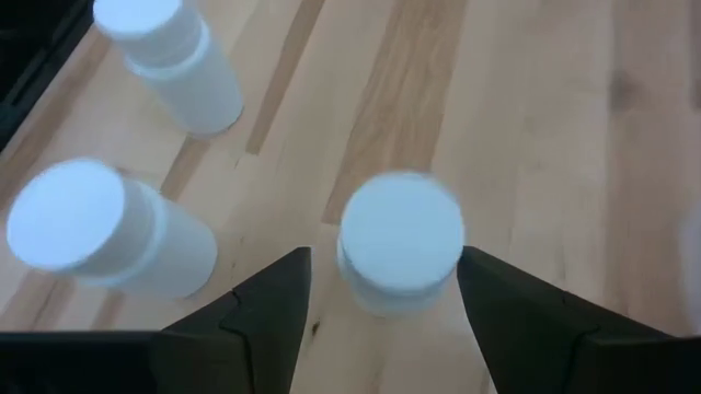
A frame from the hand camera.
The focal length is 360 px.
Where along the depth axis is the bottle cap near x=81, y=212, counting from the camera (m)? 0.11 m
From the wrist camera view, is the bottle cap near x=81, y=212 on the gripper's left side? yes
